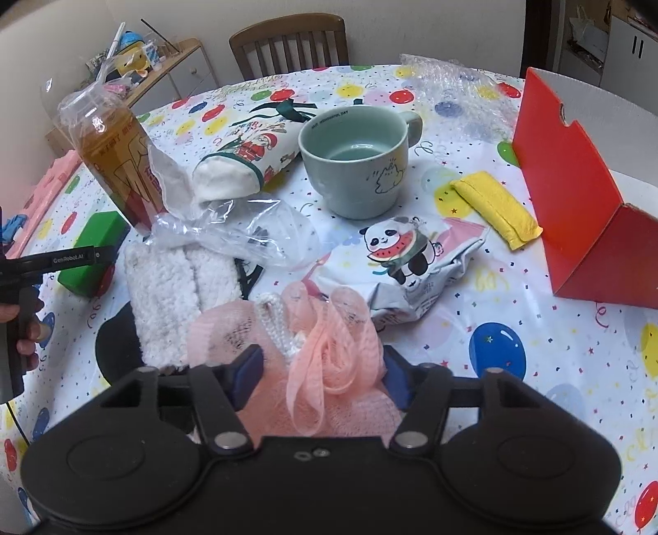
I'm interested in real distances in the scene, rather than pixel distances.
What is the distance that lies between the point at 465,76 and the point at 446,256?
405 millimetres

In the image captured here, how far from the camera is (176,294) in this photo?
0.217m

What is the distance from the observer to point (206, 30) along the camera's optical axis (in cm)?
83.7

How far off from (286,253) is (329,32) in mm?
1027

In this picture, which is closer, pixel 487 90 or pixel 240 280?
pixel 240 280

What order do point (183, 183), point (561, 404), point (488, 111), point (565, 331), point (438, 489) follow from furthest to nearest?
point (488, 111) > point (183, 183) > point (565, 331) > point (561, 404) > point (438, 489)

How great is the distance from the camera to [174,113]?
1.660 ft

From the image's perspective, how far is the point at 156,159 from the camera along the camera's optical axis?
0.245 metres

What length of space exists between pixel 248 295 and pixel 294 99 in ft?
1.113

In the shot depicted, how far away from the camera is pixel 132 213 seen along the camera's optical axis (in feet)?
0.865

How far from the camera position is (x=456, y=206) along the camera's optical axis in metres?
0.257

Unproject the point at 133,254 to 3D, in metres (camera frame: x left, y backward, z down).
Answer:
(0.163, -0.229, -0.023)

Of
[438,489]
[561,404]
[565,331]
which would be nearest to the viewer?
[438,489]

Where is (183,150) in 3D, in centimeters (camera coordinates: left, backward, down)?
(21.3, -40.6, -20.0)

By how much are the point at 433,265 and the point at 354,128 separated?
14.7 centimetres

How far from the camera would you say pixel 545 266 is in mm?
209

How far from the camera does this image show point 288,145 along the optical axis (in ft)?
0.962

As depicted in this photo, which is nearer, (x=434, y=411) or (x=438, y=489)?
(x=438, y=489)

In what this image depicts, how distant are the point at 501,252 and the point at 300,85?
420 mm

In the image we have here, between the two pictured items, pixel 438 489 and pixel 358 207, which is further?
pixel 358 207

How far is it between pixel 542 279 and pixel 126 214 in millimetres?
396

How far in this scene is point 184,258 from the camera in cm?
24.7

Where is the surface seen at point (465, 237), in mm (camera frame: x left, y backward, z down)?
(-101, -198, -30)
